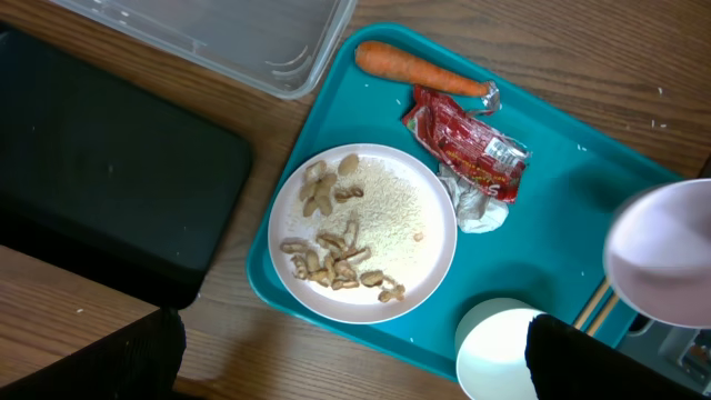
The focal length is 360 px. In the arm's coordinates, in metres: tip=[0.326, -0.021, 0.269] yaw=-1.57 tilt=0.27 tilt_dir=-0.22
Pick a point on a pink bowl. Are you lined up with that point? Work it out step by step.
Pink bowl: at (658, 243)
Spot straight below the gripper: (339, 182)
Error right in the image: about 0.278 m
Error up in the image: about -0.043 m
Image right, in the arm's axes = (cos(yaw), sin(yaw)) = (cos(-1.57), sin(-1.57)) = (0.001, -1.000)
Image up, in the arm's axes = (-sin(yaw), cos(yaw)) = (1.000, 0.001)
Move = error right * image right + error up * image up = 0.278 * (0.001, -1.000) + (-0.043) * (1.000, 0.001) = (-0.043, -0.278) m
Target = tip + move = (0.326, -0.021) + (-0.043, -0.278) = (0.283, -0.299) m
Length of the move = sqrt((-0.043)^2 + (-0.278)^2) = 0.281 m
Lined up (within 0.02 m)? 0.281 >= 0.02, so no
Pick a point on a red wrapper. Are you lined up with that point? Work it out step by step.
Red wrapper: at (470, 146)
Spot straight below the gripper: (339, 182)
Error right in the image: about 0.126 m
Error up in the image: about 0.038 m
Image right, in the arm's axes = (cos(yaw), sin(yaw)) = (cos(-1.57), sin(-1.57)) = (0.001, -1.000)
Image up, in the arm's axes = (-sin(yaw), cos(yaw)) = (1.000, 0.001)
Move = error right * image right + error up * image up = 0.126 * (0.001, -1.000) + 0.038 * (1.000, 0.001) = (0.038, -0.126) m
Target = tip + move = (0.326, -0.021) + (0.038, -0.126) = (0.364, -0.147) m
Length of the move = sqrt(0.038^2 + (-0.126)^2) = 0.132 m
Lined up (within 0.02 m)? 0.132 >= 0.02, so no
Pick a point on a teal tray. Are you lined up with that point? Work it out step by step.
Teal tray: at (531, 262)
Spot straight below the gripper: (339, 182)
Error right in the image: about 0.210 m
Error up in the image: about -0.088 m
Image right, in the arm's axes = (cos(yaw), sin(yaw)) = (cos(-1.57), sin(-1.57)) = (0.001, -1.000)
Image up, in the arm's axes = (-sin(yaw), cos(yaw)) = (1.000, 0.001)
Move = error right * image right + error up * image up = 0.210 * (0.001, -1.000) + (-0.088) * (1.000, 0.001) = (-0.088, -0.210) m
Target = tip + move = (0.326, -0.021) + (-0.088, -0.210) = (0.238, -0.231) m
Length of the move = sqrt((-0.088)^2 + (-0.210)^2) = 0.228 m
Lined up (within 0.02 m)? 0.228 >= 0.02, so no
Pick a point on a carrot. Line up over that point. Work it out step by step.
Carrot: at (383, 60)
Spot straight below the gripper: (339, 182)
Error right in the image: about 0.039 m
Error up in the image: about 0.112 m
Image right, in the arm's axes = (cos(yaw), sin(yaw)) = (cos(-1.57), sin(-1.57)) = (0.001, -1.000)
Image up, in the arm's axes = (-sin(yaw), cos(yaw)) = (1.000, 0.001)
Move = error right * image right + error up * image up = 0.039 * (0.001, -1.000) + 0.112 * (1.000, 0.001) = (0.112, -0.039) m
Target = tip + move = (0.326, -0.021) + (0.112, -0.039) = (0.438, -0.060) m
Length of the move = sqrt(0.112^2 + (-0.039)^2) = 0.119 m
Lined up before moving (within 0.02 m)? 0.119 >= 0.02, so no
